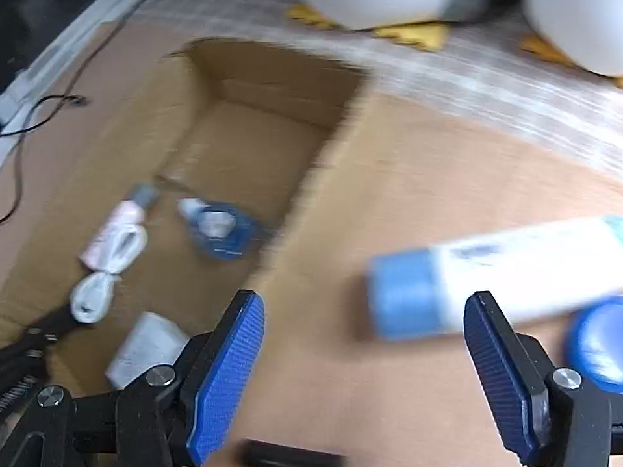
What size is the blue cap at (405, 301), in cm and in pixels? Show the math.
True size: about 4.1 cm
Edges: (398, 253), (412, 339)
Size in pixels = sqrt((412 - 398)^2 + (339 - 253)^2) = 87 px
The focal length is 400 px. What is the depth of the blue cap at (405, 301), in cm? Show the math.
Distance = focal length * true size / size in pixels = 400 * 4.1 / 87 = 18.9 cm
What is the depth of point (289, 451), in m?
0.161
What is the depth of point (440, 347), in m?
0.185
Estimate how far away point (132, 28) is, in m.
0.438
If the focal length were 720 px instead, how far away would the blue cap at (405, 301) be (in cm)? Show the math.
Distance = focal length * true size / size in pixels = 720 * 4.1 / 87 = 33.9 cm
